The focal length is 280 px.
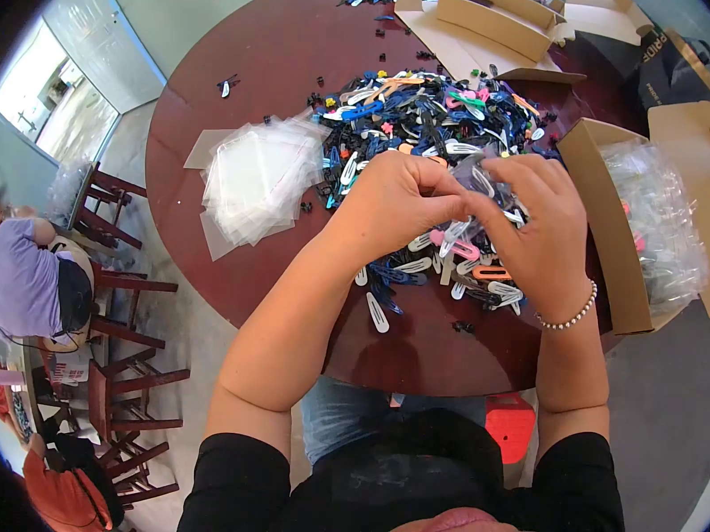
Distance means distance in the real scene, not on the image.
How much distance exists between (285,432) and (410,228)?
257mm

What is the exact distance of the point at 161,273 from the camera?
3.737 ft

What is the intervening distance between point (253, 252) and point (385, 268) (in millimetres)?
167

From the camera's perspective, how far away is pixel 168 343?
44.00 inches

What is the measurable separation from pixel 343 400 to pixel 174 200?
46.6cm

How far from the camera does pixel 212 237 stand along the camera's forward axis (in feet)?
1.106

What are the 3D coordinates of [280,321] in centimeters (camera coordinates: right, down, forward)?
(-6.3, 4.6, 22.2)

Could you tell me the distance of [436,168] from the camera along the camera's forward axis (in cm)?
19.6

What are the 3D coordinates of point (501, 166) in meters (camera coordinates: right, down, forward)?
(0.107, -0.074, 0.172)

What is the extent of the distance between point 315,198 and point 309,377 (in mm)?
211

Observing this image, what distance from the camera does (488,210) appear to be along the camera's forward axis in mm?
180

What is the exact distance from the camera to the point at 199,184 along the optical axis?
0.359 meters

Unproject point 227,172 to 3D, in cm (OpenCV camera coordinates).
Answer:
(-18.3, -13.1, 34.3)

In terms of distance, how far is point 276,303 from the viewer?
0.227m

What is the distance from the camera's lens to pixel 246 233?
332mm

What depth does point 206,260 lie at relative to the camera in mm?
338
